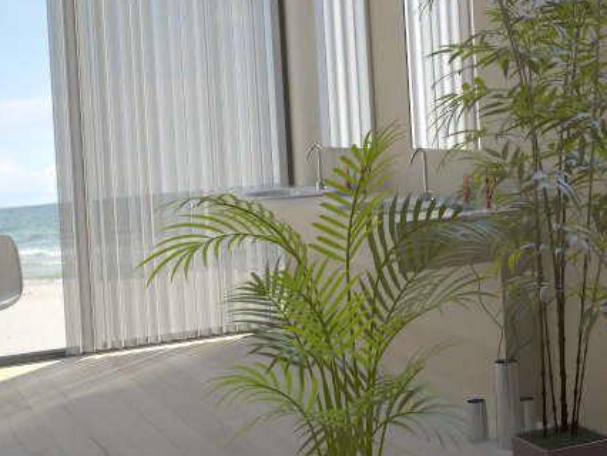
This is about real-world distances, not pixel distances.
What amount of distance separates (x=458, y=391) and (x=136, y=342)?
2.20 metres

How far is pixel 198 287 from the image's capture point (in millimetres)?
6757

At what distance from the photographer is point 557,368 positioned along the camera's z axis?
4.45m

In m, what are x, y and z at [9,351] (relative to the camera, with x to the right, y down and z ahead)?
(-3.64, 1.51, 16.63)

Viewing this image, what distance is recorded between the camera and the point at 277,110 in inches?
267

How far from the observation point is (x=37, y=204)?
54.3 ft

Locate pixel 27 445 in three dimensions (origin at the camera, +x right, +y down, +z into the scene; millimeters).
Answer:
(-1002, 790, 4927)

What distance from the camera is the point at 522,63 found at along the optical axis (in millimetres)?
3132

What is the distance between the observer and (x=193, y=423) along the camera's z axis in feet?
16.5

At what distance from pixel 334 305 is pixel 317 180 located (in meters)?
3.67

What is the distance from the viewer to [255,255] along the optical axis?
6.79m

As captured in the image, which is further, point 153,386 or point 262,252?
point 262,252

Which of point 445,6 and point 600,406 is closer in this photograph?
point 600,406

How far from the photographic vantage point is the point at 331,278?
2.89 meters

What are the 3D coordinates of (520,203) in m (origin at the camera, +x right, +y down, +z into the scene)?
(0.59, -0.07, 3.39)

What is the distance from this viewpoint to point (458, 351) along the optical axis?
16.1ft

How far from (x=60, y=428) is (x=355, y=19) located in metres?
2.21

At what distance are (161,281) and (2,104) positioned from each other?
10326 millimetres

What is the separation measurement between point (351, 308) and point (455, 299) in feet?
1.03

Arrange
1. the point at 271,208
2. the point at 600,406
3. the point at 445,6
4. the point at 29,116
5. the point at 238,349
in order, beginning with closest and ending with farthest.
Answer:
the point at 600,406 → the point at 445,6 → the point at 271,208 → the point at 238,349 → the point at 29,116

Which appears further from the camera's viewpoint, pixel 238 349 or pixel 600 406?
pixel 238 349

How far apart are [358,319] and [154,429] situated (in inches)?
85.5

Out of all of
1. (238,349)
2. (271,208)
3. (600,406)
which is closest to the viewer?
(600,406)
